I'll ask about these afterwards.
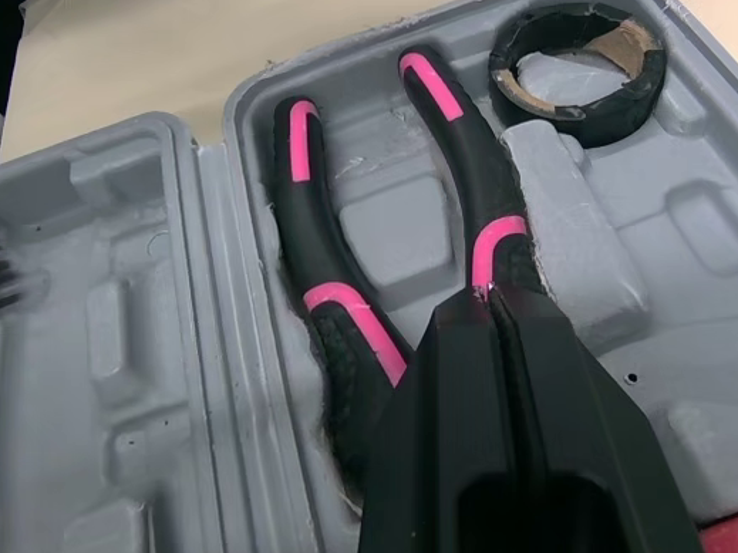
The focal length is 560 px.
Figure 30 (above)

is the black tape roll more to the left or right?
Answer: Right
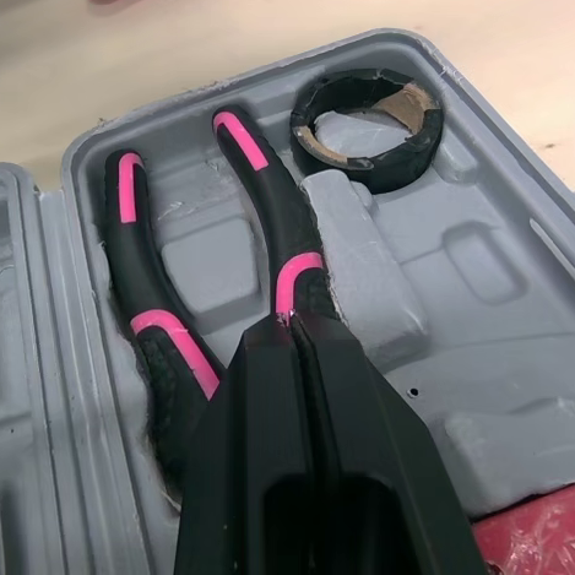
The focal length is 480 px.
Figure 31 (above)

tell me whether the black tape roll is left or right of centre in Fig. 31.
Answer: Right
